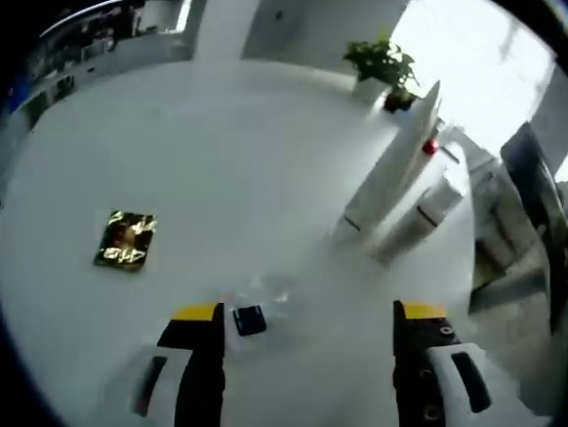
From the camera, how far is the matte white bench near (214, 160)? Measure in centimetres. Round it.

25 centimetres

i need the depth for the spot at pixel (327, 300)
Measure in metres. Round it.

0.17 metres

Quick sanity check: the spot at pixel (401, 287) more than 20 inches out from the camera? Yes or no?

no

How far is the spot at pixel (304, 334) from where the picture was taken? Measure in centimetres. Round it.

14 centimetres

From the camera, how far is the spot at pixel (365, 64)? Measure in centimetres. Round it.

67 centimetres

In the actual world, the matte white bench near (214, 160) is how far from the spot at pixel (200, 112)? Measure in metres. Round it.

0.16 metres

